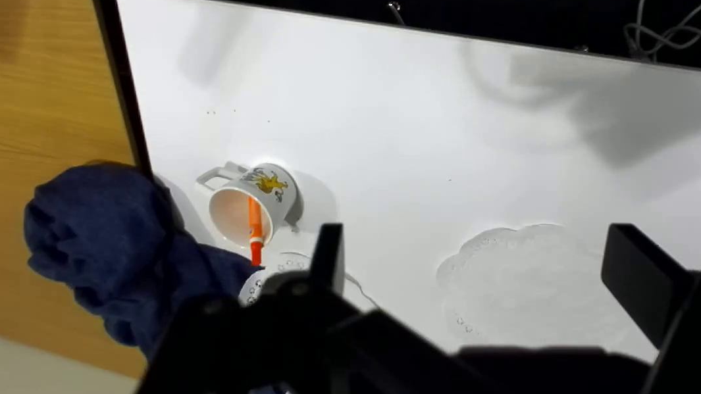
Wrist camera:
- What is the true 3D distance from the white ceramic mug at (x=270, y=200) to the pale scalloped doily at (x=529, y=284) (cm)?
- approx. 35.9 cm
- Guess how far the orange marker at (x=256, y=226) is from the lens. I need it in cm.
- approx. 64.8 cm
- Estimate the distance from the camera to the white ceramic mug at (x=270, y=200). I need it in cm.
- approx. 62.8 cm
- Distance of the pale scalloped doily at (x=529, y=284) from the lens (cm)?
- approx. 63.4 cm
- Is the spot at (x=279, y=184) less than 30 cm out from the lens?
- no
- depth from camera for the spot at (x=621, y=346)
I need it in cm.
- approx. 63.5 cm
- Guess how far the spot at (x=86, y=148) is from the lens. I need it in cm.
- approx. 78.9 cm
